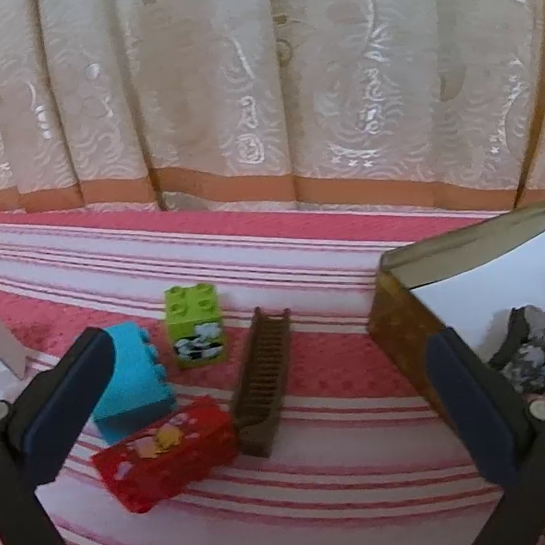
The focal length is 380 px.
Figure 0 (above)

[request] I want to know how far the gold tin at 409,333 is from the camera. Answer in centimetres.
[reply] Approx. 18.9cm
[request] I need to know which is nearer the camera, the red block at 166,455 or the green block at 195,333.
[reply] The red block
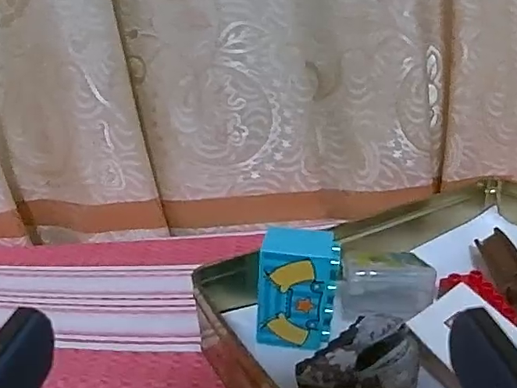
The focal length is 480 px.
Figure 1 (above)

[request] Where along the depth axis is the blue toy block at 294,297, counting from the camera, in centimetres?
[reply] Approx. 25.3cm
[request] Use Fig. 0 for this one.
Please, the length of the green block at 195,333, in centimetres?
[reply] Approx. 4.8cm
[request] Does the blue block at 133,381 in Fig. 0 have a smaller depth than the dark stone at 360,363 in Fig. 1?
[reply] Yep
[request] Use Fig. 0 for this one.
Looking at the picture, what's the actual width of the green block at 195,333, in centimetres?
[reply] Approx. 3.2cm
